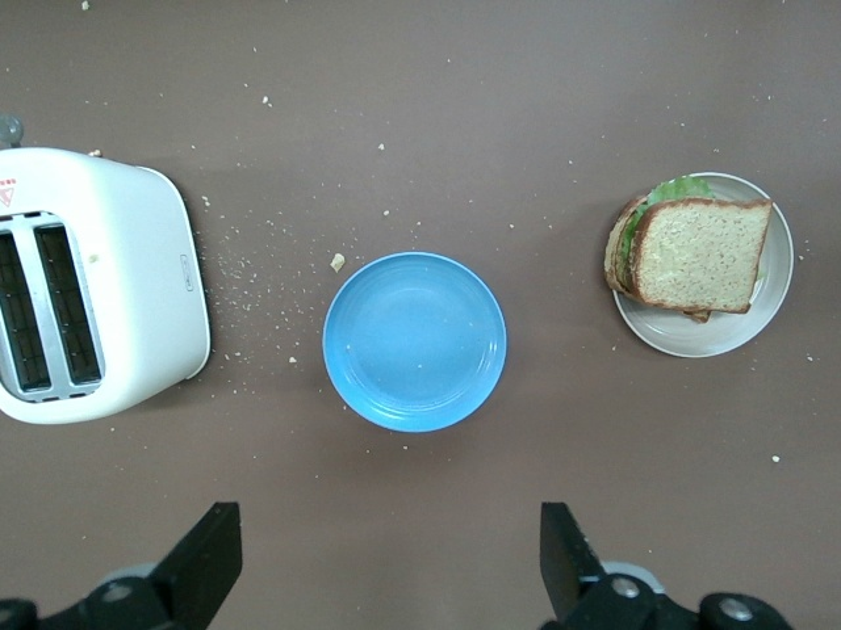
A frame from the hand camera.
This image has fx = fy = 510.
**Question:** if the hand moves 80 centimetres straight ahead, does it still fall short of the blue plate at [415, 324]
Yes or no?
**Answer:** No

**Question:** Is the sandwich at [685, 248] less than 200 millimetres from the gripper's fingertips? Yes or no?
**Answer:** No

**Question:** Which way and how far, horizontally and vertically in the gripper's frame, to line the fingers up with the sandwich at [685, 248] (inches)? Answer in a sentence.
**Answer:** Aligning the claw with the sandwich at [685, 248] in the tool frame takes 10.1 inches to the right and 4.0 inches up.

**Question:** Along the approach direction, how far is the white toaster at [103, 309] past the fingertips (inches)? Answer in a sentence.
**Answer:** Looking down the gripper's axis, the fingertips are behind the white toaster at [103, 309] by 9.4 inches.

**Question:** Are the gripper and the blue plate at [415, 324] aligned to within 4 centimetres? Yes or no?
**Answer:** Yes

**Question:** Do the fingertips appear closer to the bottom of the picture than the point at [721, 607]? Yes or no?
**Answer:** No.

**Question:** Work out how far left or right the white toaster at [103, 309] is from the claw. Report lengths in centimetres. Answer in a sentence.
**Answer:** Laterally, the white toaster at [103, 309] lies away from the gripper tips by 24.4 centimetres to the left.

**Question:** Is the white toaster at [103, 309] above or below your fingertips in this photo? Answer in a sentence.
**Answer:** The white toaster at [103, 309] appears above the fingertips in the photo.

